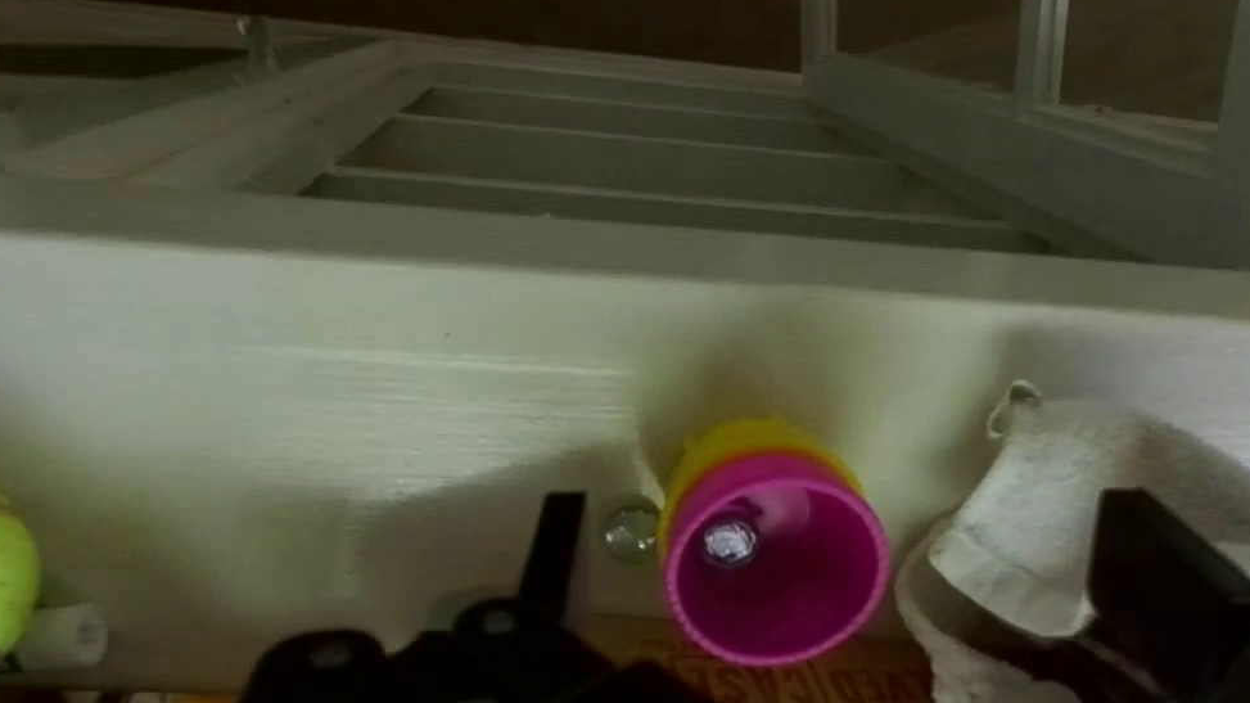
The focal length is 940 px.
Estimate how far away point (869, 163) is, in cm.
93.3
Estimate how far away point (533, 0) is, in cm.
121.7
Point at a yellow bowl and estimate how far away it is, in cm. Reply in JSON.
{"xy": [756, 435], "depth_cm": 26.1}
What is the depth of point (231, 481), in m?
0.27
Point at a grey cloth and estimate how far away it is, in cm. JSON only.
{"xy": [1177, 460], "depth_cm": 27.0}
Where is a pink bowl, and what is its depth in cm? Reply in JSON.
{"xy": [793, 600], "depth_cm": 25.7}
